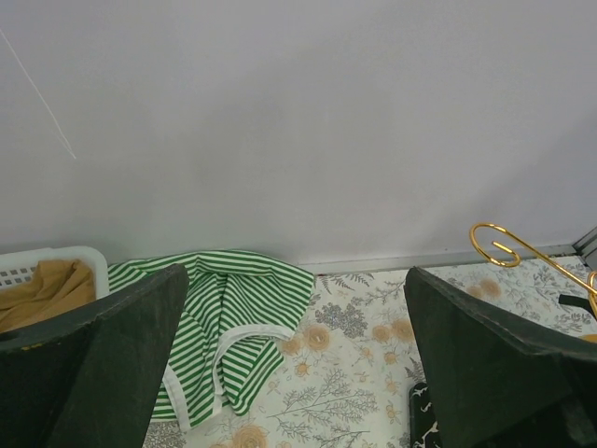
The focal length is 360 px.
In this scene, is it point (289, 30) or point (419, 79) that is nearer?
point (289, 30)

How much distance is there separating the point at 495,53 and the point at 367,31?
0.156m

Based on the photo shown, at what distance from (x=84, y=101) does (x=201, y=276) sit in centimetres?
30.1

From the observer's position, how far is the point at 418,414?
1.601ft

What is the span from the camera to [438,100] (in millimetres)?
426

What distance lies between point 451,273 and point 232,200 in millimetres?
441

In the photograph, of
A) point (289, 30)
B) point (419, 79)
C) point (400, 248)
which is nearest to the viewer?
point (289, 30)

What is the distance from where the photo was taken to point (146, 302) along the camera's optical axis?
0.112 meters

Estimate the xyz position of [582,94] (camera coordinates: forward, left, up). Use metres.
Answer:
(0.466, -0.367, 0.175)

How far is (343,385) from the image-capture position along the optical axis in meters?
0.512

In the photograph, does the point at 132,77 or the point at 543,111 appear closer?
the point at 132,77

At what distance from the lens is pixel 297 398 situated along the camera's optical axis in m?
0.491

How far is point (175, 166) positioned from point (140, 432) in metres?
0.357

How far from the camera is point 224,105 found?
0.375 metres

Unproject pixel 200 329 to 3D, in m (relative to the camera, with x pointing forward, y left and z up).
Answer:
(0.501, 0.140, -0.138)

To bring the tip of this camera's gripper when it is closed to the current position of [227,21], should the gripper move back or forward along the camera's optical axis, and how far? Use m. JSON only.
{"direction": "forward", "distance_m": 0.163}

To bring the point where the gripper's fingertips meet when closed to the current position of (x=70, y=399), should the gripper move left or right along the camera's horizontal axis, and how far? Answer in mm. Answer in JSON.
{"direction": "left", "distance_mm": 45}

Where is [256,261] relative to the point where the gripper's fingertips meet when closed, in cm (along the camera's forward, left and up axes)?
(42.4, 6.7, -3.3)

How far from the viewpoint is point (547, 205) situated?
2.187 feet

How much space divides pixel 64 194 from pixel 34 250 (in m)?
0.090

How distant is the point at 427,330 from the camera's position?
0.409ft

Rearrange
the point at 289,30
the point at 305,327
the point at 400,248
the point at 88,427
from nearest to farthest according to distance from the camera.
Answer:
the point at 88,427 < the point at 289,30 < the point at 305,327 < the point at 400,248

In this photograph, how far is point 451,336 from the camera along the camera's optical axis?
10.5 centimetres

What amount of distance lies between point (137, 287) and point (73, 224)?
42.6 cm

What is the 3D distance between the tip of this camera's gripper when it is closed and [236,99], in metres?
0.277

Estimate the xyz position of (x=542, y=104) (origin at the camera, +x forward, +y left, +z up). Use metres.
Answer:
(0.465, -0.314, 0.162)

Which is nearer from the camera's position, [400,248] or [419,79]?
[419,79]
